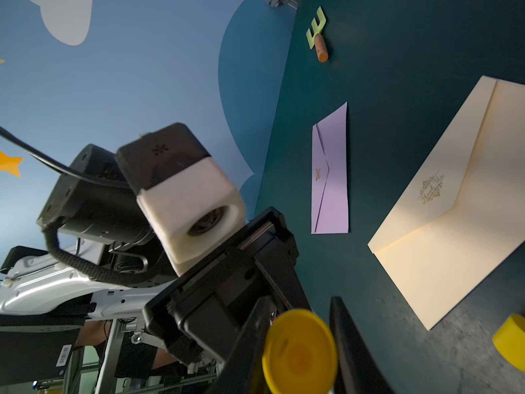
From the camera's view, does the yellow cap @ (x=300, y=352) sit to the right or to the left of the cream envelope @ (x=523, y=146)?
left
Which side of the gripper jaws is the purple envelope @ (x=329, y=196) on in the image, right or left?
right
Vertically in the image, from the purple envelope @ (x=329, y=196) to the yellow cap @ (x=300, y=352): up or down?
down
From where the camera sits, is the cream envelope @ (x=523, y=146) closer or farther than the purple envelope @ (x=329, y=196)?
closer
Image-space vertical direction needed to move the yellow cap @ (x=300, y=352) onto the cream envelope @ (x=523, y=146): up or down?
up
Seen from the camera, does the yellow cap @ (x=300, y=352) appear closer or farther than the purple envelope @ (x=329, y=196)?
closer
